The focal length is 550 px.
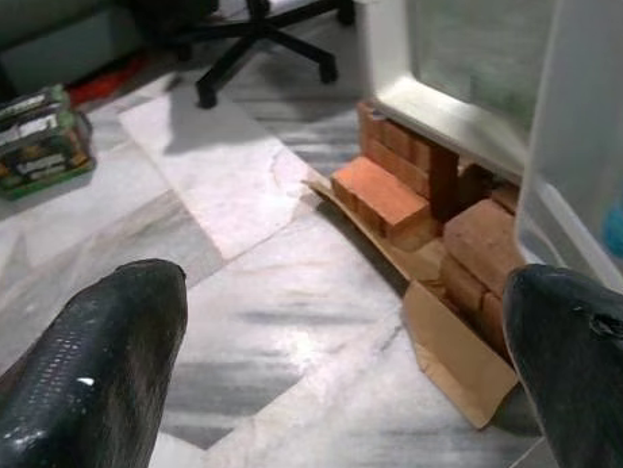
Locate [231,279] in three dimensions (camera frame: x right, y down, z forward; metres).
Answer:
(-0.159, 0.092, 1.095)

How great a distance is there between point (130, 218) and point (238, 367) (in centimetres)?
50.3

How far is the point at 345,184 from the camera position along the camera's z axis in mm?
1128

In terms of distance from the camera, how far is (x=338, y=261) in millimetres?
1077

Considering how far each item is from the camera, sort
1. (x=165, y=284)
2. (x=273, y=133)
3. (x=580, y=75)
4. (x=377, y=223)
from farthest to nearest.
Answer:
(x=273, y=133) > (x=377, y=223) > (x=580, y=75) > (x=165, y=284)

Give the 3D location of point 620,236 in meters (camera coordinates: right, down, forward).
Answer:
(0.286, 0.002, 0.500)

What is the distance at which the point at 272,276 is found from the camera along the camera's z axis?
108.2cm

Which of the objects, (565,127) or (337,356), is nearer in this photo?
(565,127)

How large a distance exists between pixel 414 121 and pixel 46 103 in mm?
972

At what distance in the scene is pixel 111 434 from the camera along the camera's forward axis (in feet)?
0.215

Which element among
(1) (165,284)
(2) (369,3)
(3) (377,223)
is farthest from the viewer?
(3) (377,223)

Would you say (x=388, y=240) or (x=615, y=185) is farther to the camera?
(x=388, y=240)

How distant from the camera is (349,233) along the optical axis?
1118 millimetres

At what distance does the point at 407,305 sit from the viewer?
0.940 metres

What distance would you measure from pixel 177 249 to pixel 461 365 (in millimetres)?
642

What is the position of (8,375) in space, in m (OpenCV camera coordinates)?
(-0.036, 0.017, 0.064)

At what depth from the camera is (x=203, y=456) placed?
873 mm

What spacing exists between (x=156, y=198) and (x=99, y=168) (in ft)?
0.746

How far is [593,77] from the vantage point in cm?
48.8

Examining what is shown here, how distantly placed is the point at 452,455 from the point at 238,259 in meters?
0.560

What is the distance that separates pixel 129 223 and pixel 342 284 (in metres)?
0.543

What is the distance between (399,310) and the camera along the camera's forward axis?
3.225ft
